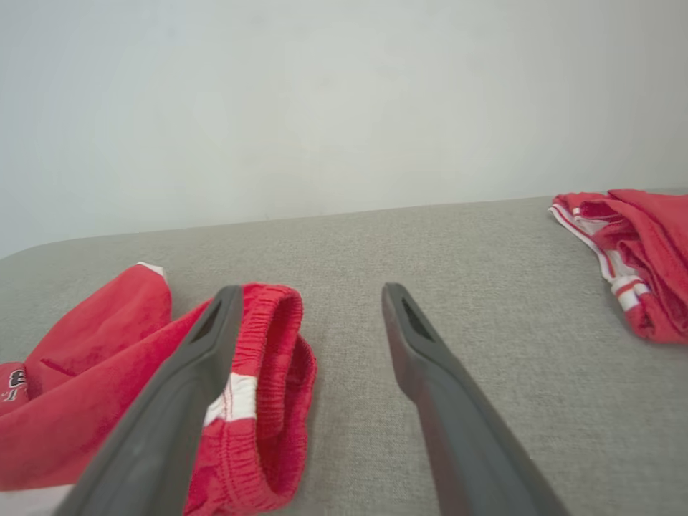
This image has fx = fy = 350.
The real-world distance between pixel x=498, y=317 and pixel x=163, y=309 is approximately 8.7 inches.
Pixel x=429, y=150 is at a depth of 22.1 inches.
Comparing pixel x=361, y=272 with pixel x=163, y=309, the object at greater depth is pixel x=361, y=272.
